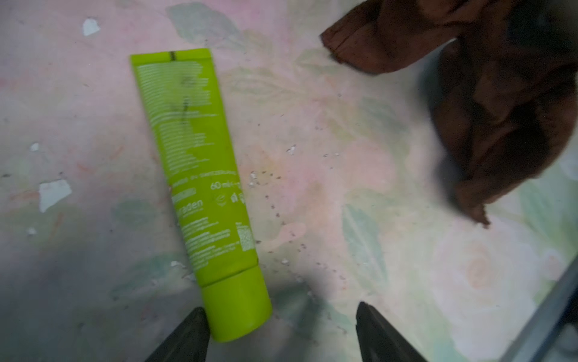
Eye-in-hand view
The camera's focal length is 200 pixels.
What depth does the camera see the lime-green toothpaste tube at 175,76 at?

10 centimeters

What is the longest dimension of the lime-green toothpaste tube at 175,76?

14 centimeters

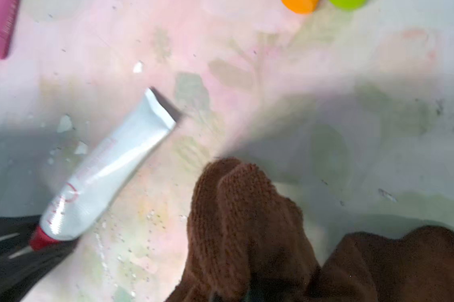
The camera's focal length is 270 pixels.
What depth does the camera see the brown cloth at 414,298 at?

14 centimeters

